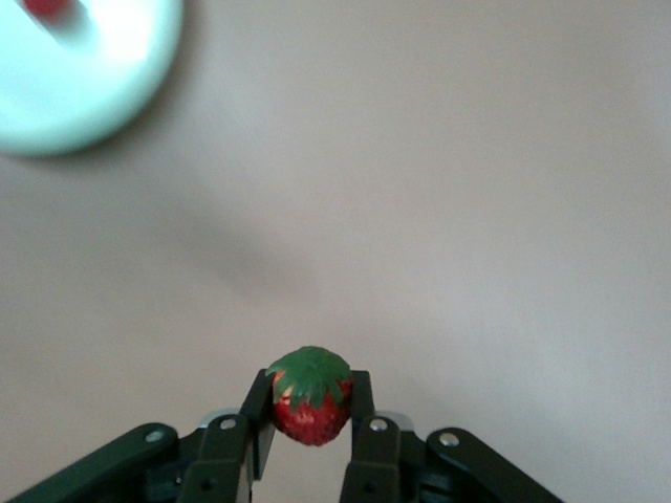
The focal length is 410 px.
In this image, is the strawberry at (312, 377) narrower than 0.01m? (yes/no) No.
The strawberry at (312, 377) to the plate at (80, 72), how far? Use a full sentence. As the crow flies, the strawberry at (312, 377) to the plate at (80, 72) is 0.270m.
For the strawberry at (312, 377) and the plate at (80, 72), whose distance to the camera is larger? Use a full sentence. From the camera's viewpoint, the farther of the strawberry at (312, 377) and the plate at (80, 72) is the plate.
